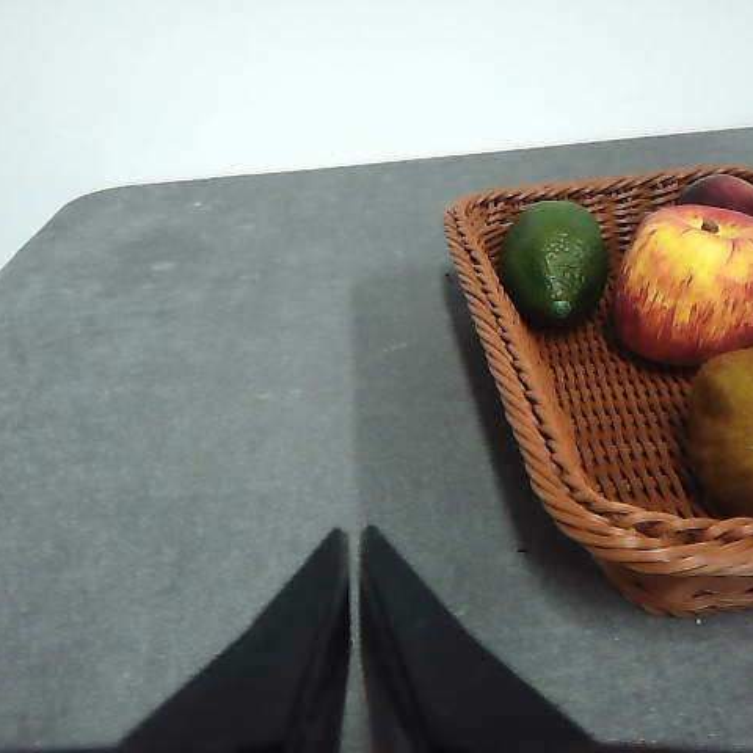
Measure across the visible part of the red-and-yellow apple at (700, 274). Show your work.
Real size ≈ 7.4 cm
Edges: (682, 365), (714, 208)
Apparent size = √((714 − 682)² + (365 − 208)²) = 160 px
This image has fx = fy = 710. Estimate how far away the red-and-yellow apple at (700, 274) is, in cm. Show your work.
Distance = focal length × real size ÷ apparent size = 710 × 7.4 ÷ 160 = 32.8 cm
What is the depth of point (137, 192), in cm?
70.2
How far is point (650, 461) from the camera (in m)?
0.291
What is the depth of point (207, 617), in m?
0.257
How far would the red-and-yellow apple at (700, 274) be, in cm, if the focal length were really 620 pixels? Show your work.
Distance = focal length × real size ÷ apparent size = 620 × 7.4 ÷ 160 = 28.7 cm
